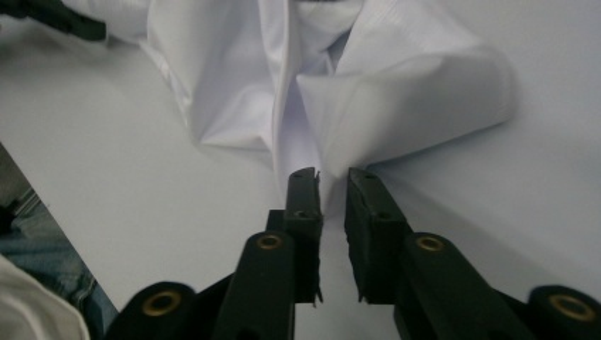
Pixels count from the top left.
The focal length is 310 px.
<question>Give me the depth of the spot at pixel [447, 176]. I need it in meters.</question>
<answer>Close to 0.136 meters.</answer>
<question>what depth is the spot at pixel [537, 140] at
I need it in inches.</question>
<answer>It's roughly 5.2 inches from the lens.</answer>
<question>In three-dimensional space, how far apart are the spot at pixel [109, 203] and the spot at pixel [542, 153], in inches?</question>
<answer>roughly 8.8 inches</answer>
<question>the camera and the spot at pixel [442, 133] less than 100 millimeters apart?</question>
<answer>no</answer>
